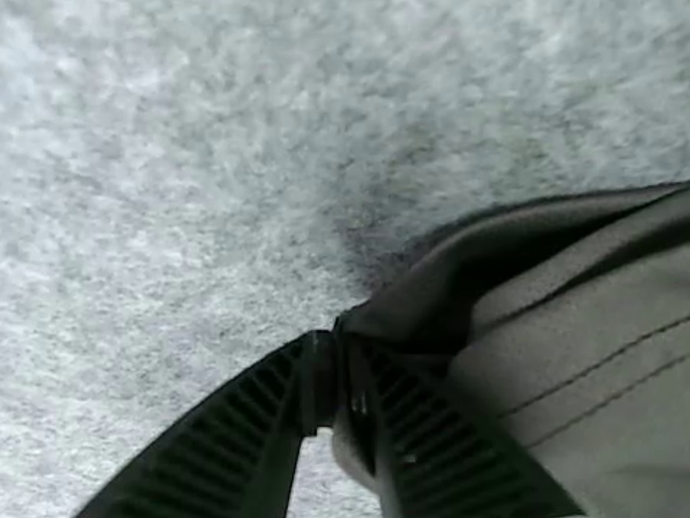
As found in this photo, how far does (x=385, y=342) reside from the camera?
5.14 inches

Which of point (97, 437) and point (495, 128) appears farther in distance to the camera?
point (97, 437)

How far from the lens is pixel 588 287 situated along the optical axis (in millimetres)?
119

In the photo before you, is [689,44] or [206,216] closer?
[689,44]

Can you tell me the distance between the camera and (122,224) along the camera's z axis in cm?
12.2

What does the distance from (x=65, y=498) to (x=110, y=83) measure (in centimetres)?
15.6

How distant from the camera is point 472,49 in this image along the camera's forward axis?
0.319 ft

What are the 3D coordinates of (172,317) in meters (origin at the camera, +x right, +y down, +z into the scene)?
(-0.037, 0.013, 0.143)

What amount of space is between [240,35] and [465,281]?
2.36 inches

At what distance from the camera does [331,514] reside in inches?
8.57

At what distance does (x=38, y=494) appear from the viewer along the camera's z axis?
20.5 centimetres

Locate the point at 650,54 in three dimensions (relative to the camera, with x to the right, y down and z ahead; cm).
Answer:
(4.6, -3.1, 9.8)

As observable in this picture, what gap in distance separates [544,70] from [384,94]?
0.025 meters

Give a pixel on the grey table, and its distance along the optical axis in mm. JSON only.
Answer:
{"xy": [135, 120], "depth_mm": 105}

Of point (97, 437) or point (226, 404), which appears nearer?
point (226, 404)

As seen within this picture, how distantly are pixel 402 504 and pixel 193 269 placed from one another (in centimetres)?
6.6

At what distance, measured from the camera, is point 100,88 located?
0.330ft

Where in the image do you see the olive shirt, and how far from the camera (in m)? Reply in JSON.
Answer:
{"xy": [641, 382], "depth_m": 0.130}

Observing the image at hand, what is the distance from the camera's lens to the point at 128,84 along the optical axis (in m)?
0.100
